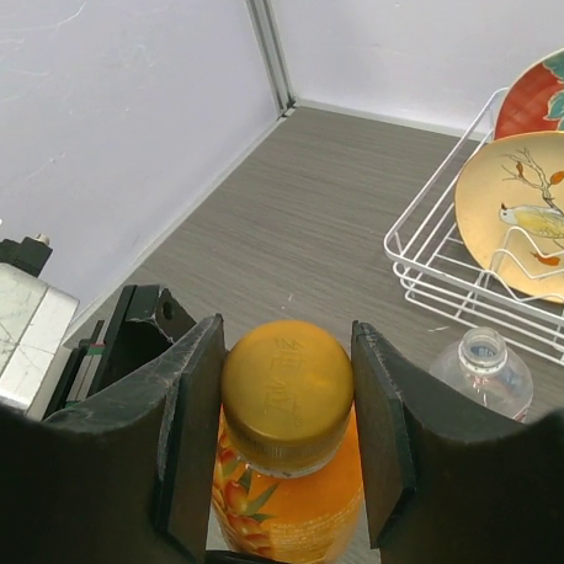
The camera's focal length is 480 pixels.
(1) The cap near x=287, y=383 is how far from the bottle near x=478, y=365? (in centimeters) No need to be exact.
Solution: 22
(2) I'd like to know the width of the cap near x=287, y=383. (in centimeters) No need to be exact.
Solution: 3
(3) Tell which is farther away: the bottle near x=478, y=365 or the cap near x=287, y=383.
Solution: bottle
